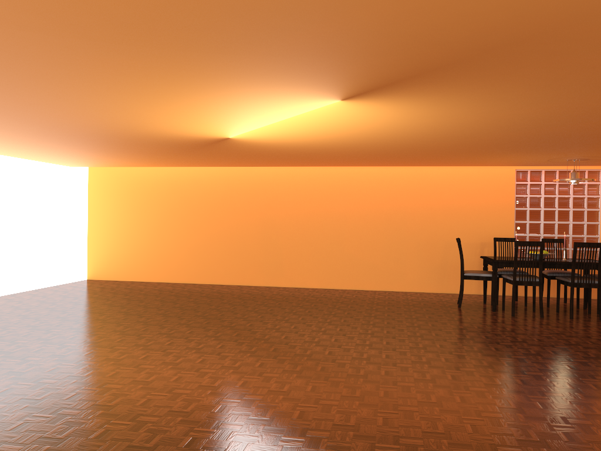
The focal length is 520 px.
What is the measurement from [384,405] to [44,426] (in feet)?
5.53

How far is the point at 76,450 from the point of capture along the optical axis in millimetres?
2192

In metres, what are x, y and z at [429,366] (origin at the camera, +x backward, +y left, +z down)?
(-3.55, -0.88, 0.96)

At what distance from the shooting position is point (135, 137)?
4.76 metres

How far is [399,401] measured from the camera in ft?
9.34

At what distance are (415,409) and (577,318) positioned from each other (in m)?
3.54

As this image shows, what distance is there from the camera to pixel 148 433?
2.38 metres

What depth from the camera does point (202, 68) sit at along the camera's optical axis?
2527 millimetres

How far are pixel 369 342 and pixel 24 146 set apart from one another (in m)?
4.10

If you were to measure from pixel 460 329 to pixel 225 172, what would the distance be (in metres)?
4.29

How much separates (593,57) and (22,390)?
3.36 meters

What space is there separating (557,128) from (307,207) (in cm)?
403

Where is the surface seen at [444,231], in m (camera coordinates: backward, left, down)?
(-7.21, -2.00, 0.09)

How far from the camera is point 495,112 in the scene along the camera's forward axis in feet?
11.3

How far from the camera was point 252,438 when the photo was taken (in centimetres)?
234

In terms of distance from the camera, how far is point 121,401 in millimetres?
2788

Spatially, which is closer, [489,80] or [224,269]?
[489,80]

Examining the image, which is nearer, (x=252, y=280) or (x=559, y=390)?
(x=559, y=390)

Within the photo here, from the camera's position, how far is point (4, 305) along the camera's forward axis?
18.6 feet

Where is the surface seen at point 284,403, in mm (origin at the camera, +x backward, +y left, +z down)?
(-2799, 84, 955)

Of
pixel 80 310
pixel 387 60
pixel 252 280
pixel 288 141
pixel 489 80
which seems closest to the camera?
pixel 387 60

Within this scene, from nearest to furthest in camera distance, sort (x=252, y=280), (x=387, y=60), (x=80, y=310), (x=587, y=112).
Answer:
(x=387, y=60) → (x=587, y=112) → (x=80, y=310) → (x=252, y=280)

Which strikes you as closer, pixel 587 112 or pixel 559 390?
pixel 559 390
